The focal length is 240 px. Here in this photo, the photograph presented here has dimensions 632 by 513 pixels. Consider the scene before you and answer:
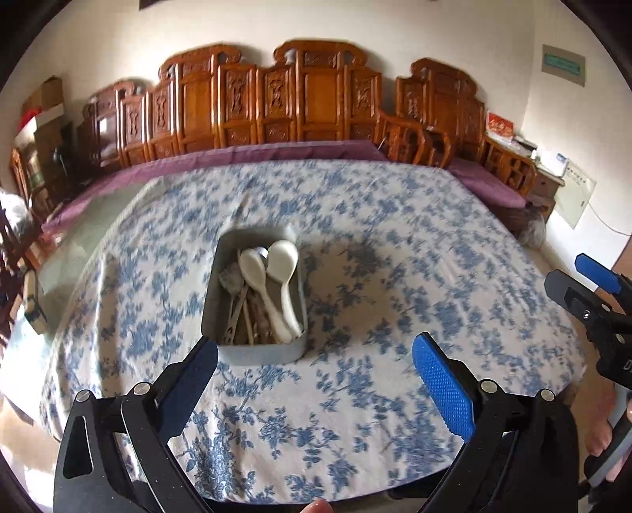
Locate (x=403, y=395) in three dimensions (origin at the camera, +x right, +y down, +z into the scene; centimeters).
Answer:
(10.4, 15.1, 24.8)

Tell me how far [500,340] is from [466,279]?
0.134 meters

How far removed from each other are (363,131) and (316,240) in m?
1.102

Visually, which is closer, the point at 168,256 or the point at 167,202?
the point at 168,256

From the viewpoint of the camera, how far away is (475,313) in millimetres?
331

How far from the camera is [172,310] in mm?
318

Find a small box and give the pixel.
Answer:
[34,304]

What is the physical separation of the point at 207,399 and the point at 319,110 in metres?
1.371

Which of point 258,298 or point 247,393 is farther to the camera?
point 258,298

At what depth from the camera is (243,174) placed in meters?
0.645

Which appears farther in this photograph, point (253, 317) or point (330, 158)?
point (330, 158)

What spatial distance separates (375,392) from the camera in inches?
9.94

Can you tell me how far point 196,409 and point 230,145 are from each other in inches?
52.74

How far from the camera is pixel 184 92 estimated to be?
3.156 feet

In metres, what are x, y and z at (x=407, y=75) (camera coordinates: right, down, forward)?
(0.557, -1.177, 1.056)

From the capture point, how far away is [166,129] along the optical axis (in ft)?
3.476

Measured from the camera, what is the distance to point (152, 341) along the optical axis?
279 millimetres

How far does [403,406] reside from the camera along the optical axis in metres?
0.238

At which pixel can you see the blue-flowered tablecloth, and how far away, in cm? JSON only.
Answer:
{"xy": [395, 245], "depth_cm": 44.0}

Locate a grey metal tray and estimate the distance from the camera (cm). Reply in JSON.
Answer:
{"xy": [221, 272], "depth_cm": 33.9}
